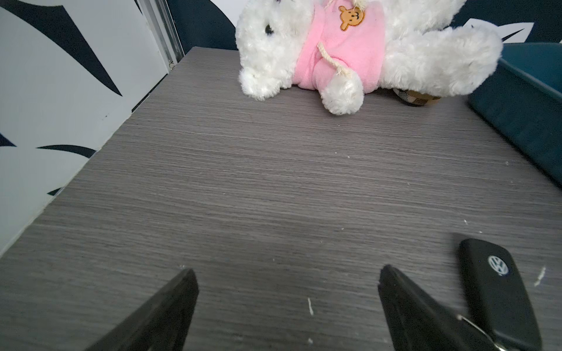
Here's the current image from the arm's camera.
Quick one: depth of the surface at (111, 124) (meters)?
0.305 m.
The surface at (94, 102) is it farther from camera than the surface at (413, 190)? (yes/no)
Yes.
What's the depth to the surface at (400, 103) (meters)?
0.295 m.
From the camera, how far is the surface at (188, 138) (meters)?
0.240 m.
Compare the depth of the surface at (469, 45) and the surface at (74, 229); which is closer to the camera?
The surface at (74, 229).
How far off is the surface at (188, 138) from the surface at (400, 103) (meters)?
0.302 m.
